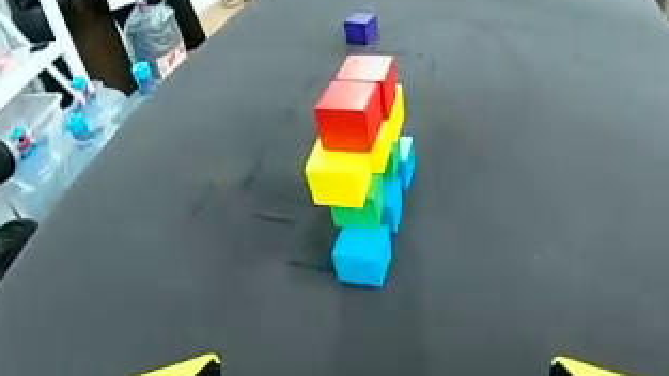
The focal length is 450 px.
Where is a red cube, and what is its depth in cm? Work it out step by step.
Pixel: (351, 105)
Endpoints: (350, 82), (350, 150)
Size in pixels = 150 - 82 = 68 px
Actual size ≈ 3.9 cm
Distance = focal length · actual size / size in pixels = 450 · 3.9 / 68 = 25.8 cm
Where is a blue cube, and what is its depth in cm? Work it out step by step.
Pixel: (360, 253)
Endpoints: (332, 257), (390, 257)
Size in pixels = 390 - 332 = 58 px
Actual size ≈ 3.7 cm
Distance = focal length · actual size / size in pixels = 450 · 3.7 / 58 = 28.7 cm
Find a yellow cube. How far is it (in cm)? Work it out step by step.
Pixel: (336, 174)
Endpoints: (307, 170), (369, 186)
Size in pixels = √((369 - 307)² + (186 - 170)²) = 64 px
Actual size ≈ 3.7 cm
Distance = focal length · actual size / size in pixels = 450 · 3.7 / 64 = 26.0 cm
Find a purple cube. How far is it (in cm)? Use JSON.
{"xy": [360, 28], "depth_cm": 51.8}
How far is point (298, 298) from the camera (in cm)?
29.8
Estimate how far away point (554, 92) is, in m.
0.44
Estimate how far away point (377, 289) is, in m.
0.30
